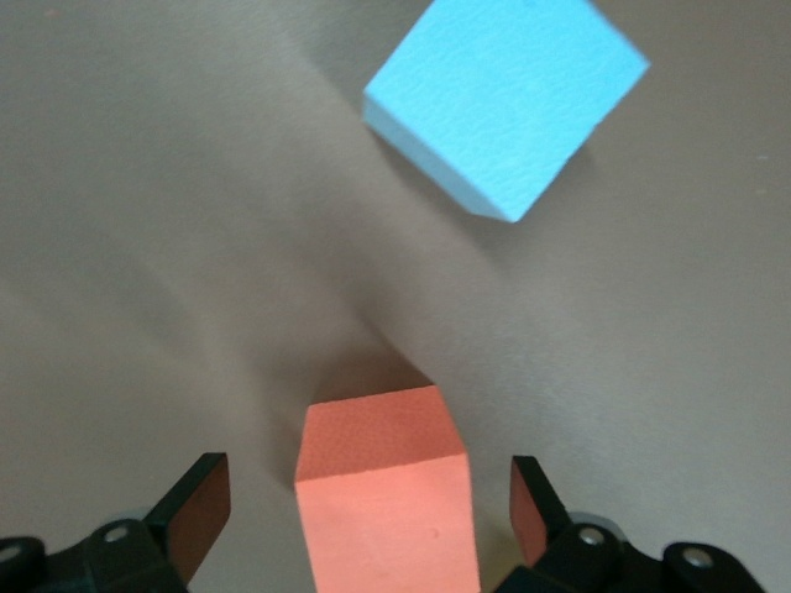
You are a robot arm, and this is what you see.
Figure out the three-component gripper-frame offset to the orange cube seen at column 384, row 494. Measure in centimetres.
right by 0.5 centimetres, down by 0.6 centimetres and forward by 0.4 centimetres
